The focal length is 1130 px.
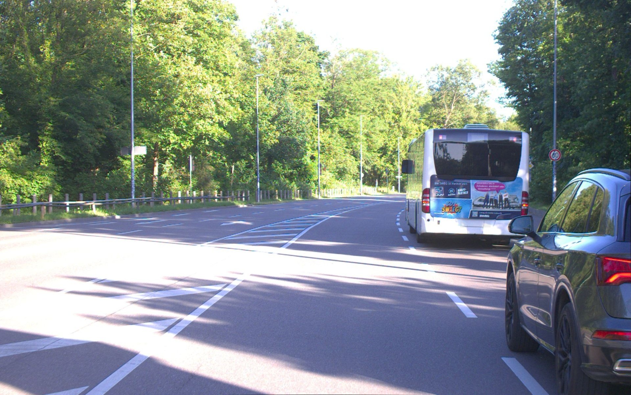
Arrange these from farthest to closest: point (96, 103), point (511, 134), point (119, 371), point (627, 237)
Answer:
point (96, 103), point (511, 134), point (119, 371), point (627, 237)

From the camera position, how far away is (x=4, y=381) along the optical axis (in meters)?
8.61

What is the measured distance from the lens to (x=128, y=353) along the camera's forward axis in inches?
399

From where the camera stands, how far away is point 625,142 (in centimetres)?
4987

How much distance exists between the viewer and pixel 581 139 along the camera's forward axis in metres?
60.2

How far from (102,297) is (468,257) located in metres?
11.7

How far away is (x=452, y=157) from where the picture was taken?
26030 mm

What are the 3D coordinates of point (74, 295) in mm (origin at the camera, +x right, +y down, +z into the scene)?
(-3205, 1352, 15083)

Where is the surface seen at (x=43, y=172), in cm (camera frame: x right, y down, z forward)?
(-1276, -98, 5316)

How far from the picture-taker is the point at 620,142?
50.8 metres

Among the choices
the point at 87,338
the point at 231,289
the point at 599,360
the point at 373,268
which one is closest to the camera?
the point at 599,360

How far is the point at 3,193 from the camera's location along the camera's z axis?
4924 centimetres

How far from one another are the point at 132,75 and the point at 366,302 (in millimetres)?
53766

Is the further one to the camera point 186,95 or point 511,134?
point 186,95

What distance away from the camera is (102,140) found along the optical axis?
57.7m

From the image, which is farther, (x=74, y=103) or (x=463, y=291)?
(x=74, y=103)

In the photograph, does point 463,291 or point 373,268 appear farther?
point 373,268

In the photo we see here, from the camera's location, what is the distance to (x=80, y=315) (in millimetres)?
12878

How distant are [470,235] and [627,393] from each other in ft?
64.4

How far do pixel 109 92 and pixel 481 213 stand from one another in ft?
118

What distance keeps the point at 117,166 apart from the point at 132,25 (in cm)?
888

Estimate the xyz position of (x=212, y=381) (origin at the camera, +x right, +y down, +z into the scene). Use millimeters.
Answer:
(-782, 1452, 8745)

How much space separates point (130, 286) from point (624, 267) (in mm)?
10922
